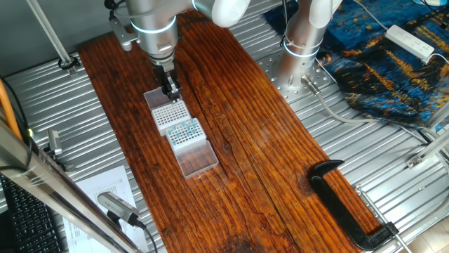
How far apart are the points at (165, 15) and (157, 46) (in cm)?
8.7
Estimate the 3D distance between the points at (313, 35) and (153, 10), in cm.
56.6
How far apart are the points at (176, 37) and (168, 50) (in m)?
0.037
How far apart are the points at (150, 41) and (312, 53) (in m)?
0.603
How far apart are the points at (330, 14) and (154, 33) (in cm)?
55.4
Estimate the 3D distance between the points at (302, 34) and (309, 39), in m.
0.031
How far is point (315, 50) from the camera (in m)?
1.106
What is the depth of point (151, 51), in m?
0.764
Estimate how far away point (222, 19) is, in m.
0.662
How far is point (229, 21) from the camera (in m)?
0.677
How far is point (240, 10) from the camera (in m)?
0.680
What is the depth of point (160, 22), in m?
0.691
